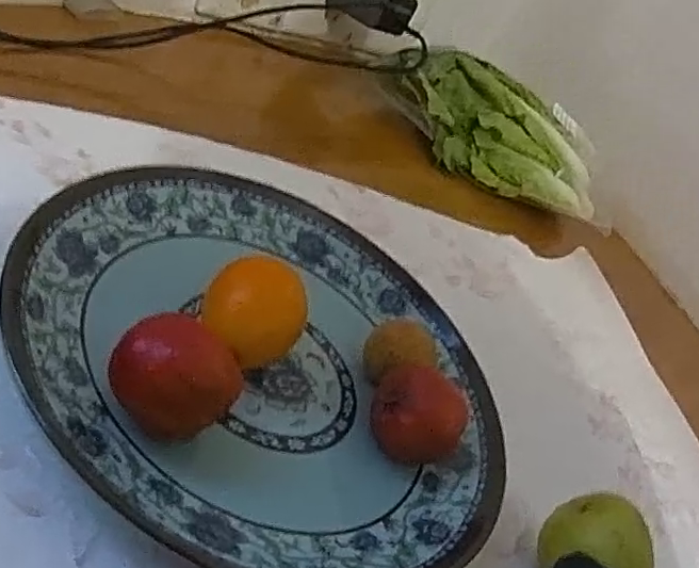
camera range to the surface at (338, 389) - 8.8 in
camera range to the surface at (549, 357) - 13.5 in
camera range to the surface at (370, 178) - 16.0 in
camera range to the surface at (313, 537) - 6.6 in
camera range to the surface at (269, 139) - 14.9 in
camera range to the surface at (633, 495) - 11.5 in
